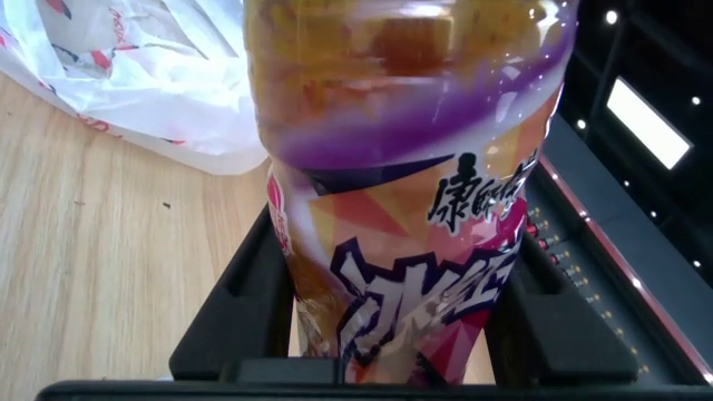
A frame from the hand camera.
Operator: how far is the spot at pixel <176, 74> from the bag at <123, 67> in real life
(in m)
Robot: That's roughly 0.037 m.
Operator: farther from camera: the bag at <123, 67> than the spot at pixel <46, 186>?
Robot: yes
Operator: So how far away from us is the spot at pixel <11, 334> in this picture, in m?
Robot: Its depth is about 0.152 m.
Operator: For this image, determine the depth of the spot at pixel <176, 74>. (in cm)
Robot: The camera is 27.6 cm from the spot at pixel <176, 74>.
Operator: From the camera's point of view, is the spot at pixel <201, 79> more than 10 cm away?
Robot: yes
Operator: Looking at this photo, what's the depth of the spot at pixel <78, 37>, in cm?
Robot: 23.0 cm from the camera.
